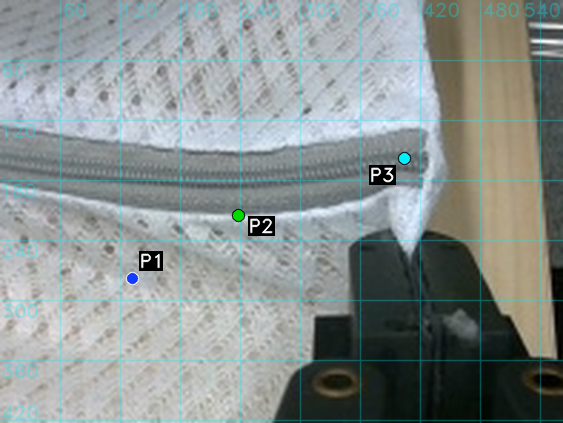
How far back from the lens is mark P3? From where the picture was taken, mark P3 is about 5.1 in away.
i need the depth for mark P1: The depth of mark P1 is 5.4 in.
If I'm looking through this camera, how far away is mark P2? The camera's distance to mark P2 comes out to 5.0 in.
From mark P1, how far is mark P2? The distance of mark P1 from mark P2 is about 1.1 in.
